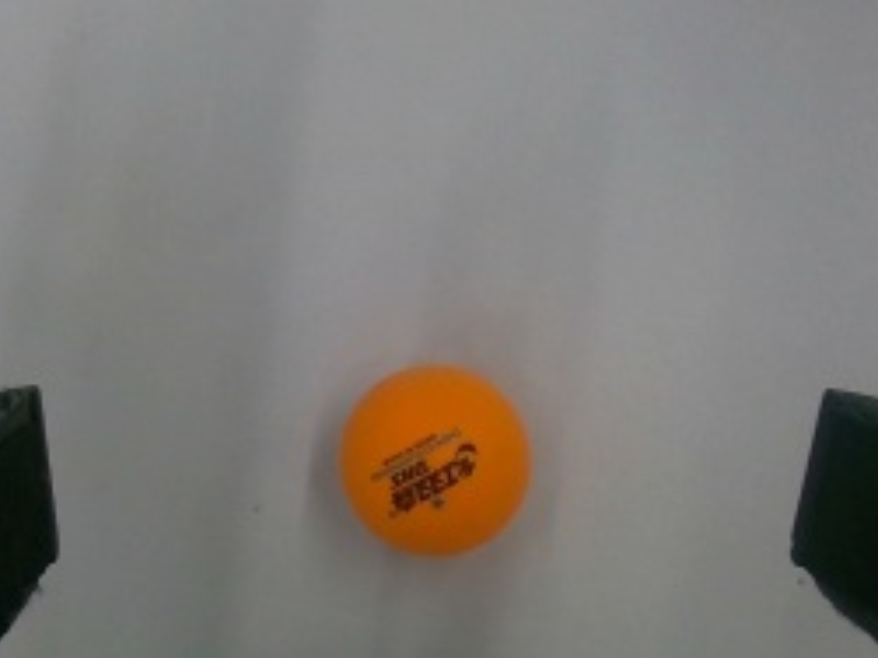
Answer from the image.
Question: width of the ball in centimeters?
Answer: 3.8 centimetres

Question: Say the depth of the ball. Give it in centimeters.
Answer: 14.4 centimetres

